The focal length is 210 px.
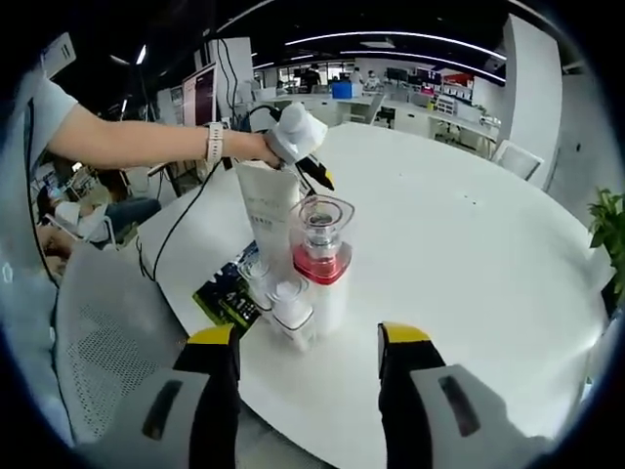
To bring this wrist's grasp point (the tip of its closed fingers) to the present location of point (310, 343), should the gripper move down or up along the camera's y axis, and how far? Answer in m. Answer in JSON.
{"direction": "down", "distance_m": 0.060}

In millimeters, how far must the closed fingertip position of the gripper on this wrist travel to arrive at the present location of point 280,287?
40

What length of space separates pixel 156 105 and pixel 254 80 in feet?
8.485

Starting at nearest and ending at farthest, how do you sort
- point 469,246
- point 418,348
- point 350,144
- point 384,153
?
point 418,348
point 469,246
point 384,153
point 350,144

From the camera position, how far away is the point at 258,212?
0.522 feet

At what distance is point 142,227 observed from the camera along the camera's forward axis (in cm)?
42.7

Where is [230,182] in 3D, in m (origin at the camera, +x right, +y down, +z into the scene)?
(-0.226, -0.150, 0.546)

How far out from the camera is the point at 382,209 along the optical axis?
398mm

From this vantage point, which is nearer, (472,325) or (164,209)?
(472,325)

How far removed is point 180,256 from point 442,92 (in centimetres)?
488.5

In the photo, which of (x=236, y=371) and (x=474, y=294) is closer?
(x=236, y=371)

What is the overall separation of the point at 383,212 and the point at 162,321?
1.441ft

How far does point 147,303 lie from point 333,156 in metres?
0.627

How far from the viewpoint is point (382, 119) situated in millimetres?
2572

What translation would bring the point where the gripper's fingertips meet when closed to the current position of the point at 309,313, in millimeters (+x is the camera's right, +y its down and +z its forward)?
(-12, 9, 32)

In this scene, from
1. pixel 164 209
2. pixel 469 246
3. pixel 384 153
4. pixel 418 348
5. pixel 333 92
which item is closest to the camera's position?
pixel 418 348

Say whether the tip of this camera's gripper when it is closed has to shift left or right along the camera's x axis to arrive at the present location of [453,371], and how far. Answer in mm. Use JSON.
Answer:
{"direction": "right", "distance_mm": 45}

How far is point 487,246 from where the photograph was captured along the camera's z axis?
29.5cm

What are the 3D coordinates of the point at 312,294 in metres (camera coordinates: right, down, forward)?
(0.001, 0.045, 0.151)

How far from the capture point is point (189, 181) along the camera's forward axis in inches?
79.58

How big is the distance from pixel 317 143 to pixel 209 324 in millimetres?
294

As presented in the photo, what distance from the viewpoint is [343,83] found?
2.255 m

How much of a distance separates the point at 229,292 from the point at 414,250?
297mm

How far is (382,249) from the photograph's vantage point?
1.048 ft

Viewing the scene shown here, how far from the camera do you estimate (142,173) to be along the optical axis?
119.3cm

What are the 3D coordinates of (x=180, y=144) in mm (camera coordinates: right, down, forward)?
(-178, -124, 221)

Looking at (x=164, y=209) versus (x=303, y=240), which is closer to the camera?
(x=303, y=240)
